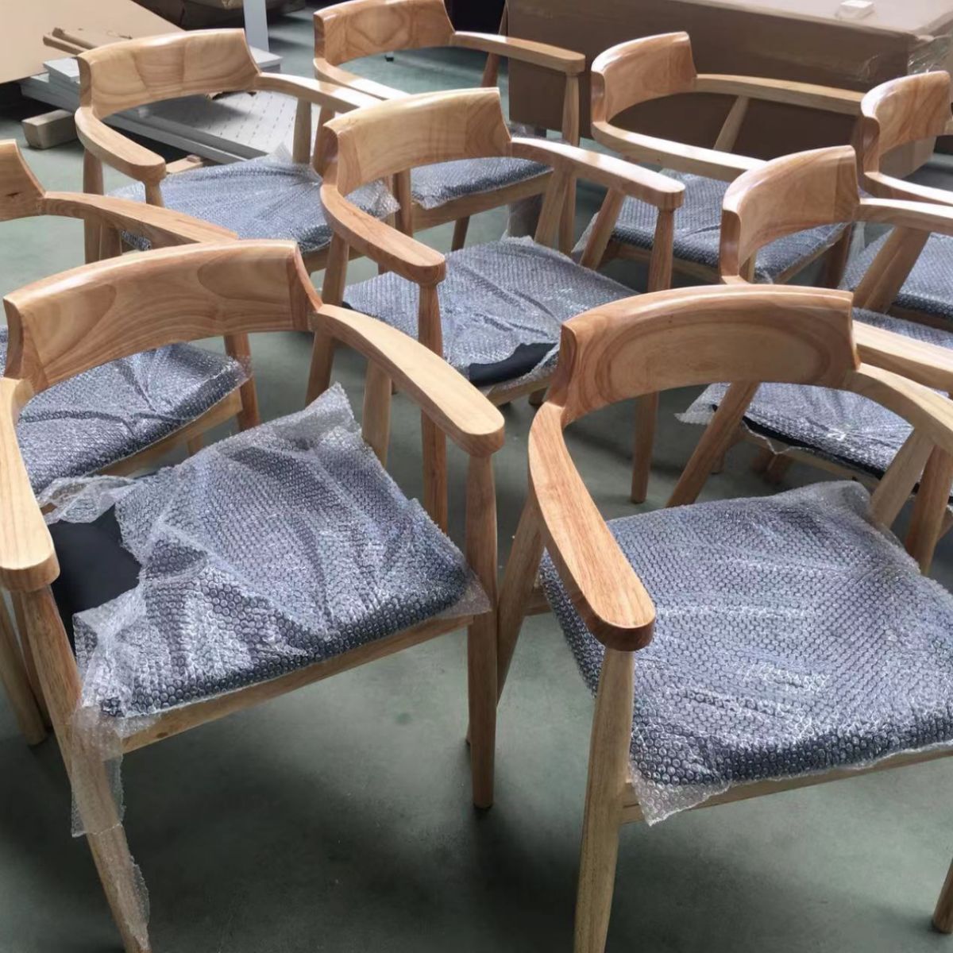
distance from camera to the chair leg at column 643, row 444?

2.94 m

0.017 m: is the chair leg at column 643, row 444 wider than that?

Yep

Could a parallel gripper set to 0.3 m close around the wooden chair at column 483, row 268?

Nope

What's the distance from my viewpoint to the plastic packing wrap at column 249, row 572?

2.09 m

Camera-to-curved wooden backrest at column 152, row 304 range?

2.23 m

